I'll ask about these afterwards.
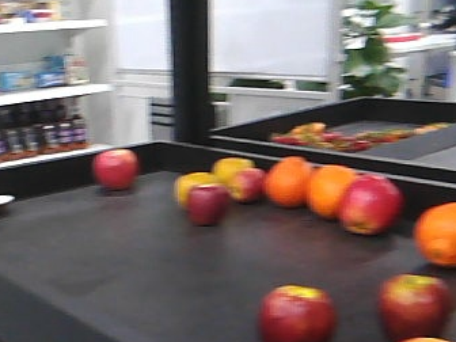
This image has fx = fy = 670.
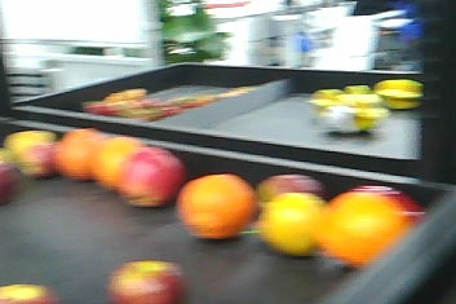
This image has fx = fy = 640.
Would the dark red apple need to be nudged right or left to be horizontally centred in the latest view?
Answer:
right
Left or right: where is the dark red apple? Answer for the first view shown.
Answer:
left
